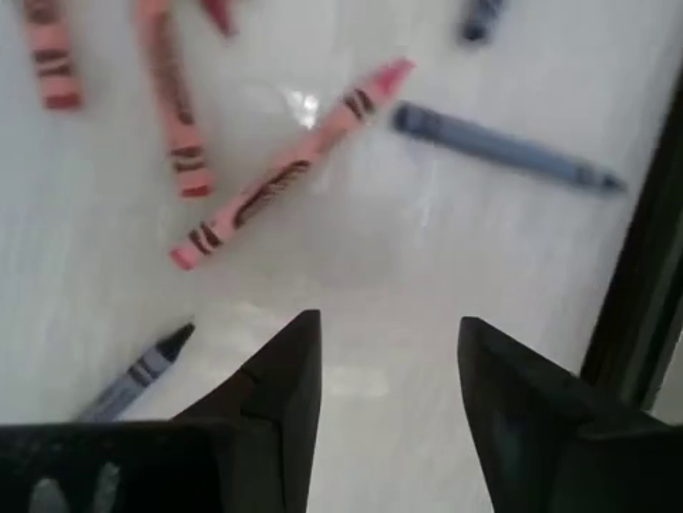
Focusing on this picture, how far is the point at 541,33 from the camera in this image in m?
0.183

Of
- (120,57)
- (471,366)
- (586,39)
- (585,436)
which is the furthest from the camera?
(586,39)

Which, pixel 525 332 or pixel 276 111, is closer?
pixel 276 111

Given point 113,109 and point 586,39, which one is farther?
point 586,39

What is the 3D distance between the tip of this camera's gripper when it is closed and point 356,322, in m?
0.066

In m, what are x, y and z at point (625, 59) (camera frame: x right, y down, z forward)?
(0.121, -0.084, 0.194)

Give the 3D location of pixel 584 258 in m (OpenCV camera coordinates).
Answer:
(0.105, 0.001, 0.198)

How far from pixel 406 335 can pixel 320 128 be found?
0.085m

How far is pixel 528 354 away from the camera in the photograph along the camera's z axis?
81 millimetres

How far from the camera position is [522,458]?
0.235 ft

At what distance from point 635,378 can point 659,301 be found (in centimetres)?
3.4

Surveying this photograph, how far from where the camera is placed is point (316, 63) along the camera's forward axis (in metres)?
0.161

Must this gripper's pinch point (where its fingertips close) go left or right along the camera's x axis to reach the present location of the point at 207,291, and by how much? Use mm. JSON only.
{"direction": "left", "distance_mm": 58}

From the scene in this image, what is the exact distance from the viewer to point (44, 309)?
148mm

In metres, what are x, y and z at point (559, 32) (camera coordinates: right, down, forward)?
(0.089, -0.091, 0.185)

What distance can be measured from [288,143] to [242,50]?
0.111 ft

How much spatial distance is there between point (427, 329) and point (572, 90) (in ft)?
0.380

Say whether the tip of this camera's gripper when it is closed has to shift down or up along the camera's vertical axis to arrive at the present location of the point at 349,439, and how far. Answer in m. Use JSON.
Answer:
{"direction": "down", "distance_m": 0.053}

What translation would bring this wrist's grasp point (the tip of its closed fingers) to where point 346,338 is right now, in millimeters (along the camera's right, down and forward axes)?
(-9, 12, 66)

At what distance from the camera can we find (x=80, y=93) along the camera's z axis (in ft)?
0.466

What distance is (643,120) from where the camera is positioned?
19.8cm

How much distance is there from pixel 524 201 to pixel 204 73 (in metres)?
0.132

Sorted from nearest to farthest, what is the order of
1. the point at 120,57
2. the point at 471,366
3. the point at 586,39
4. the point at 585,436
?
1. the point at 585,436
2. the point at 471,366
3. the point at 120,57
4. the point at 586,39

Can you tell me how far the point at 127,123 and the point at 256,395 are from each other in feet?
0.391

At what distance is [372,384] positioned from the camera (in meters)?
0.179

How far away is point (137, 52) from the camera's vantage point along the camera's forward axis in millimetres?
147

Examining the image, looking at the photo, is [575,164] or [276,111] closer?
[276,111]
